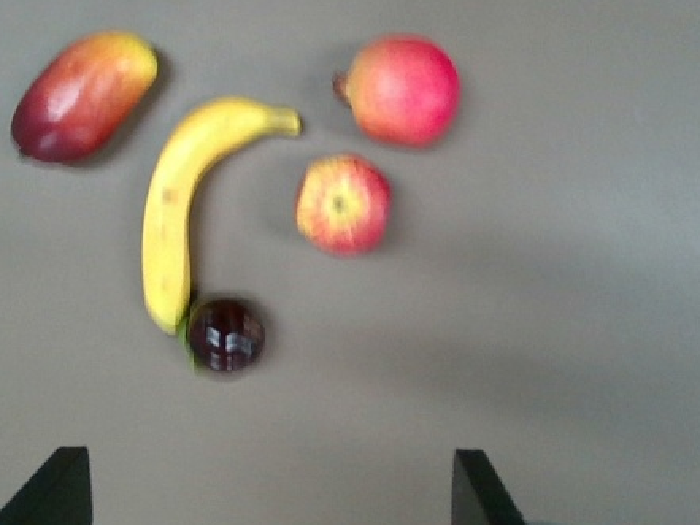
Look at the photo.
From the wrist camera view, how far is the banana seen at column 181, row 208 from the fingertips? 314 millimetres.
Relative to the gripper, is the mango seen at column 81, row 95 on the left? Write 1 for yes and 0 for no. 1
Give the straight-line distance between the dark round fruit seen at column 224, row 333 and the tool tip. 285 millimetres, roughly.
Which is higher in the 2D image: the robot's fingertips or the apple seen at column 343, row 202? The apple seen at column 343, row 202 is higher in the 2D image.
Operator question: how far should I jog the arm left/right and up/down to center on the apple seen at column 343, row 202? 33 millimetres to the right and 72 millimetres up, then it's aligned.
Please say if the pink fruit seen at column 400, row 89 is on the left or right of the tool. It's right for the pink fruit seen at column 400, row 89.
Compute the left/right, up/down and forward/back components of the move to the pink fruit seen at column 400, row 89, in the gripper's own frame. In the end effector's own frame, reaching the pink fruit seen at column 400, row 89 takes a move of 69 millimetres to the right, 145 millimetres up and 252 millimetres forward.
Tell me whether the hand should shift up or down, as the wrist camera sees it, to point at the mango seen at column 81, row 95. In the picture, up.
